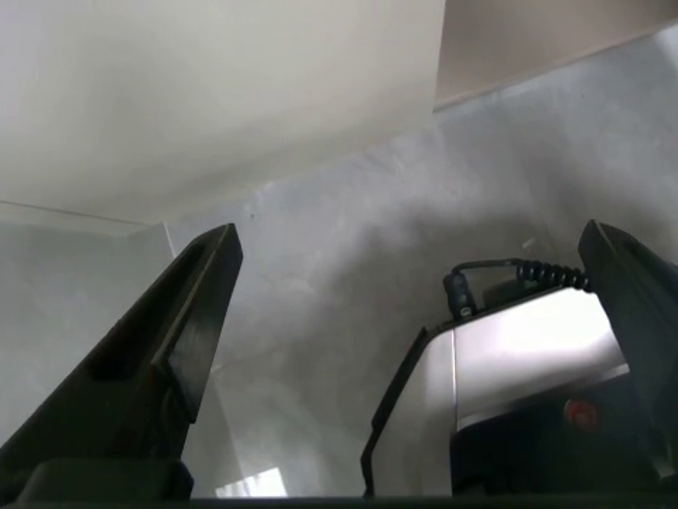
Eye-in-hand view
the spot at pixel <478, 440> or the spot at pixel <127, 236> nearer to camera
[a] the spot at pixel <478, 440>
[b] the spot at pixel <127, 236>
[a]
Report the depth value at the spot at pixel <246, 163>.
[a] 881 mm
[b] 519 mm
[b]
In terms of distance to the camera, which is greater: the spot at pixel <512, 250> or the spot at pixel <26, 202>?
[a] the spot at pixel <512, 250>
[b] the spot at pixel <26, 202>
[a]
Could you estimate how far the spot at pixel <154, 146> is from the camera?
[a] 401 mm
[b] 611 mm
[a]
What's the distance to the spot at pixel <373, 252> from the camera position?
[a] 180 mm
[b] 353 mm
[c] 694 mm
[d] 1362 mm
[c]
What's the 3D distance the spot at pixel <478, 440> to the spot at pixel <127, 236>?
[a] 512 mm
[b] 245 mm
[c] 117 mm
[a]
